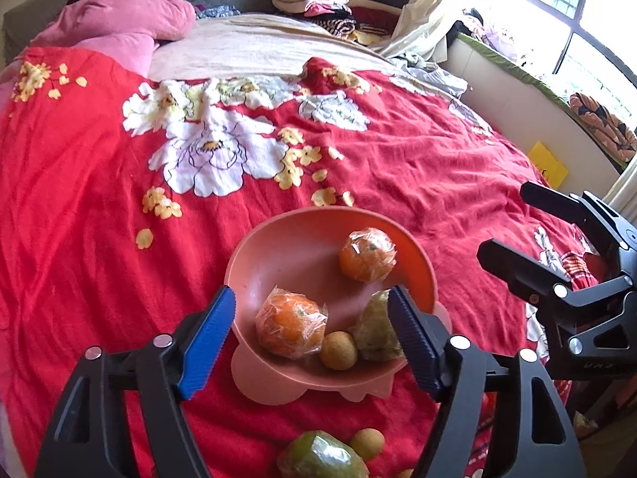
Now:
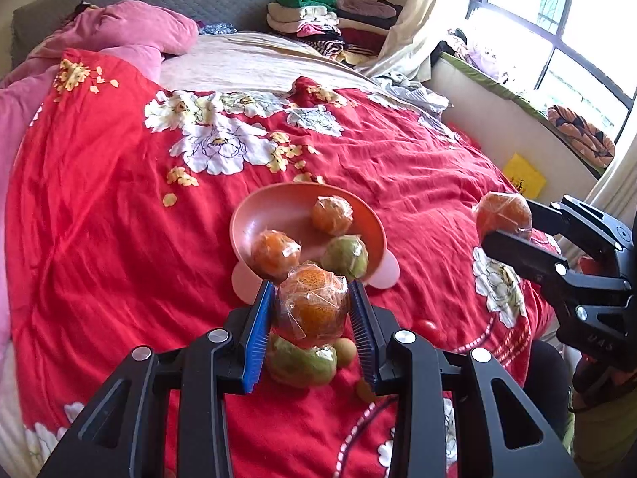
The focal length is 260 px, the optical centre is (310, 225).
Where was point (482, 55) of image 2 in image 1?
[499, 37]
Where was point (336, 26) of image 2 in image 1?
[346, 5]
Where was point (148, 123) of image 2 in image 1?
[127, 124]
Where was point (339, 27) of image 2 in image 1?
[349, 6]
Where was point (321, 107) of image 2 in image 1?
[340, 93]
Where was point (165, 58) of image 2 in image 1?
[160, 45]
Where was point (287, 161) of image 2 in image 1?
[302, 171]
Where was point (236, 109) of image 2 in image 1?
[235, 98]
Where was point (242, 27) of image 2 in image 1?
[246, 8]
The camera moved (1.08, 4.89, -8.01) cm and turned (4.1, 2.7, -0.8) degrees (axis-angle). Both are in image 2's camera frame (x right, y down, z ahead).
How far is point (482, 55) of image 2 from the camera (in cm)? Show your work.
Same point in image 1: (499, 37)
Lens distortion: too large to triangulate
Estimated depth: about 135.8 cm
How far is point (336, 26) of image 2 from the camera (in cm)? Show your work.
Same point in image 1: (346, 5)
Lens distortion: too large to triangulate
Estimated depth: about 136.9 cm
